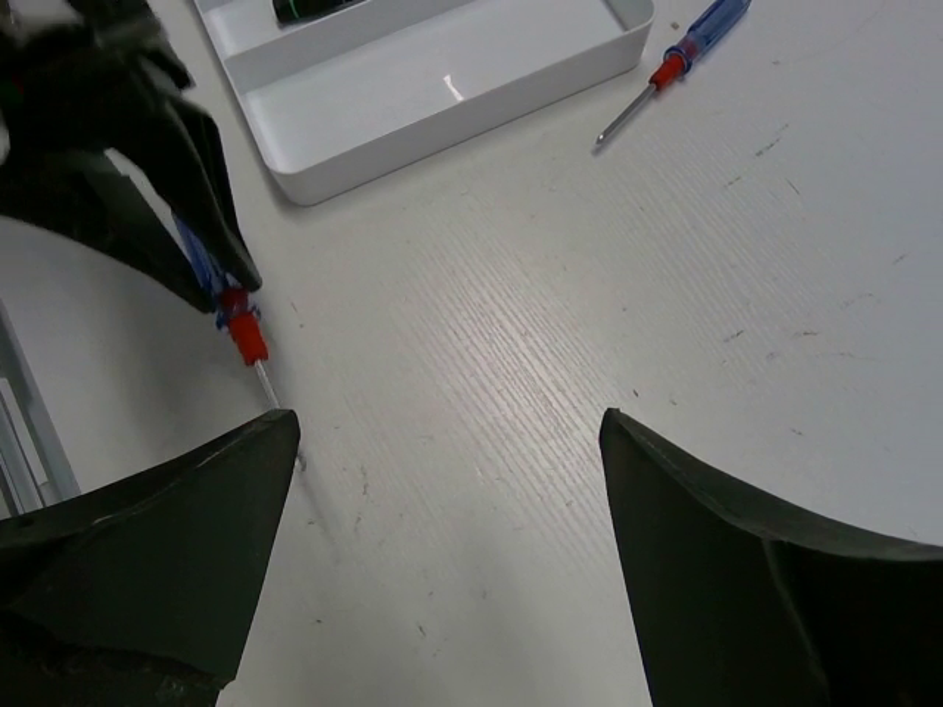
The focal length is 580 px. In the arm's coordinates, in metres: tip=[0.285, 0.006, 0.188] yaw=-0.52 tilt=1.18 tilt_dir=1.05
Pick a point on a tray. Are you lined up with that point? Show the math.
Tray: at (355, 95)
Going straight down, the gripper lands at: (464, 486)
Offset right in the image ~ -0.077 m
Offset up in the image ~ 0.259 m
Image right, in the arm's axes = (cos(yaw), sin(yaw)) = (cos(-0.52), sin(-0.52)) = (0.868, -0.497)
Image up, in the arm's axes = (-sin(yaw), cos(yaw)) = (0.497, 0.868)
Move = offset right * image right + offset up * image up = -0.077 * (0.868, -0.497) + 0.259 * (0.497, 0.868) = (0.062, 0.263) m
Target = tip + move = (0.285, 0.006) + (0.062, 0.263) = (0.347, 0.269) m
Length of the move = sqrt(0.062**2 + 0.263**2) = 0.270 m
Lined up (within 0.02 m)? 0.270 >= 0.02, so no
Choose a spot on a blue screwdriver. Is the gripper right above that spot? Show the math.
Blue screwdriver: at (709, 33)
Going straight down, the gripper lands at: (464, 486)
Offset right in the image ~ 0.162 m
Offset up in the image ~ 0.295 m
Image right, in the arm's axes = (cos(yaw), sin(yaw)) = (cos(-0.52), sin(-0.52)) = (0.868, -0.497)
Image up, in the arm's axes = (-sin(yaw), cos(yaw)) = (0.497, 0.868)
Move = offset right * image right + offset up * image up = 0.162 * (0.868, -0.497) + 0.295 * (0.497, 0.868) = (0.287, 0.176) m
Target = tip + move = (0.285, 0.006) + (0.287, 0.176) = (0.572, 0.182) m
Length of the move = sqrt(0.287**2 + 0.176**2) = 0.337 m
Lined up (within 0.02 m)? 0.337 >= 0.02, so no
